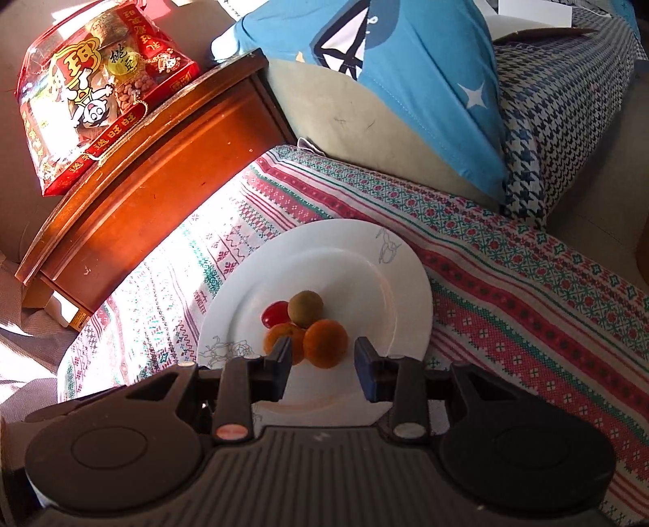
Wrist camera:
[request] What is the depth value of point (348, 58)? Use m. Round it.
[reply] ~0.21 m
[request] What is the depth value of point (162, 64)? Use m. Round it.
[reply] ~0.39 m
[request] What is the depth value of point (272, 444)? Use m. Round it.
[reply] ~0.05 m
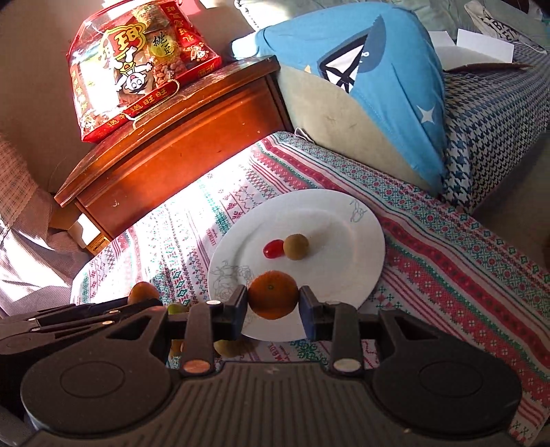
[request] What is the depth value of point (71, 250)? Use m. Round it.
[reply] ~0.52 m
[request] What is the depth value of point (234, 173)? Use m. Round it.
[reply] ~0.45 m
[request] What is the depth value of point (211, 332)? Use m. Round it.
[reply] ~0.07 m
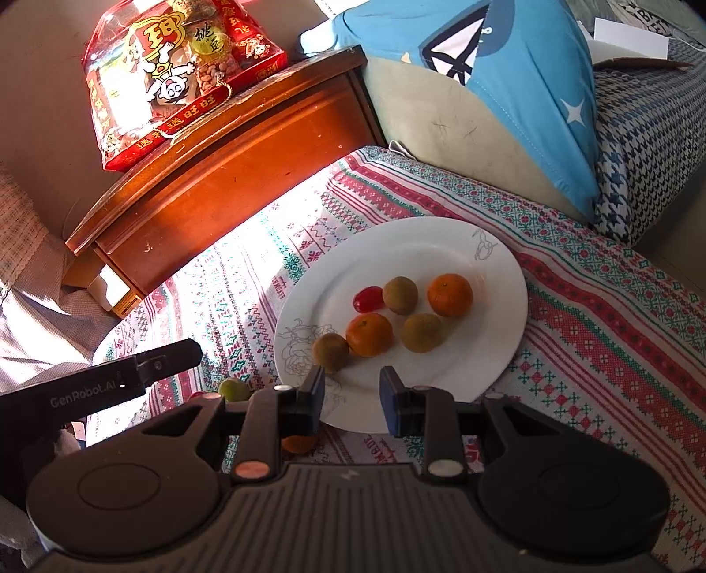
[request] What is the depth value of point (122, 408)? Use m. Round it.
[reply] ~0.31 m
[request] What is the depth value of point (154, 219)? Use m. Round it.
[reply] ~0.39 m
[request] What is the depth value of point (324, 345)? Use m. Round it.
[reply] ~0.23 m
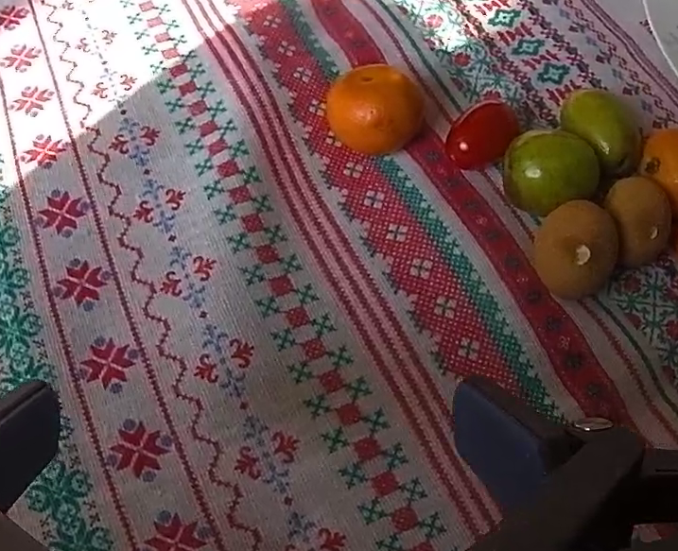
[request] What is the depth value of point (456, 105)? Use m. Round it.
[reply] ~0.25 m
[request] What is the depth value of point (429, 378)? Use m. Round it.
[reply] ~0.20 m
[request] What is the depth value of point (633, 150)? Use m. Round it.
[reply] ~0.22 m
